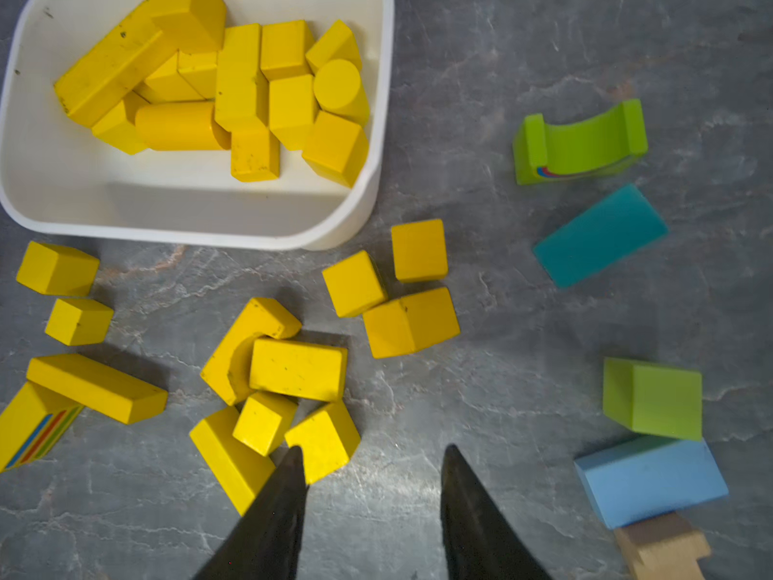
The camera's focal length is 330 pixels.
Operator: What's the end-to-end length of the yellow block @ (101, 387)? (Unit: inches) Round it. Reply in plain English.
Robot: The maximum extent of the yellow block @ (101, 387) is roughly 4 inches.
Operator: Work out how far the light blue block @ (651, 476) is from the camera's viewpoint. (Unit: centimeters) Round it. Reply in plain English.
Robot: The z-distance from the camera to the light blue block @ (651, 476) is 17 centimeters.
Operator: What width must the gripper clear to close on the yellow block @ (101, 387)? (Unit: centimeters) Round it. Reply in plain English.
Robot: Side to side, the width of the yellow block @ (101, 387) is about 3 centimeters.
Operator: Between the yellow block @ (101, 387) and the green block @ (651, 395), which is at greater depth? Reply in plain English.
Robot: Of the yellow block @ (101, 387) and the green block @ (651, 395), the one farther from the camera is the yellow block.
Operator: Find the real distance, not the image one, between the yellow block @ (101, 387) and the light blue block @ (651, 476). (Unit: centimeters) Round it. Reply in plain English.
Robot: In the real scene, the yellow block @ (101, 387) and the light blue block @ (651, 476) are separated by 33 centimeters, point to point.
